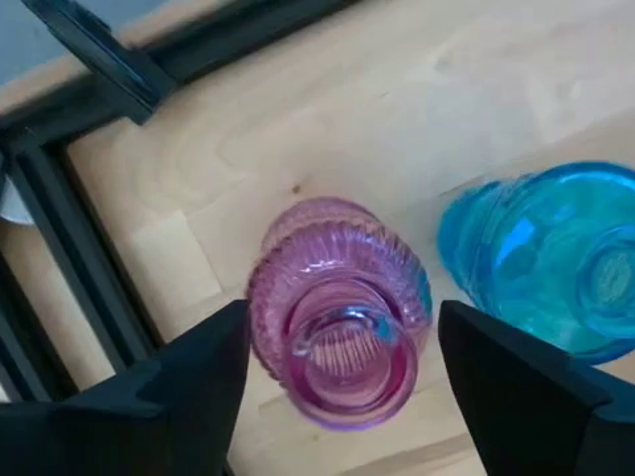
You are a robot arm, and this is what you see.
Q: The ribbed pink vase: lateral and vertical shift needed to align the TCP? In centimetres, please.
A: left by 0.1 cm, up by 0.5 cm
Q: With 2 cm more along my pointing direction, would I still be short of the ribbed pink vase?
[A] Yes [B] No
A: [B]
